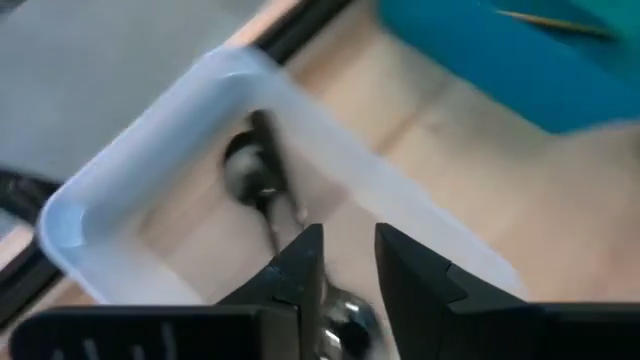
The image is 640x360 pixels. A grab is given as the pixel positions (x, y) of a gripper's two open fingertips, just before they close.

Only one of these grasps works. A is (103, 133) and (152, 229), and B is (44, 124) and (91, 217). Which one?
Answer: A

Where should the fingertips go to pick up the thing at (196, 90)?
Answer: [[99, 142], [158, 214]]

